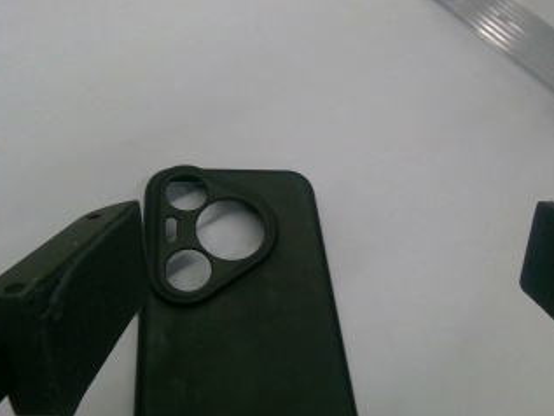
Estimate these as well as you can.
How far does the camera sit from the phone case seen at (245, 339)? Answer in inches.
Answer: The camera is 5.6 in from the phone case seen at (245, 339).
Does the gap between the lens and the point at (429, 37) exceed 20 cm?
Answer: yep
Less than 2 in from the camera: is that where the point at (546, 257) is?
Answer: nope
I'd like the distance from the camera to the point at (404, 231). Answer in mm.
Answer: It's roughly 195 mm from the lens.
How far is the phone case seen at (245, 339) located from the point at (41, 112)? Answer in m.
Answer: About 0.148 m apart.
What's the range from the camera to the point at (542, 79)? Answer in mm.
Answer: It's roughly 291 mm from the lens.
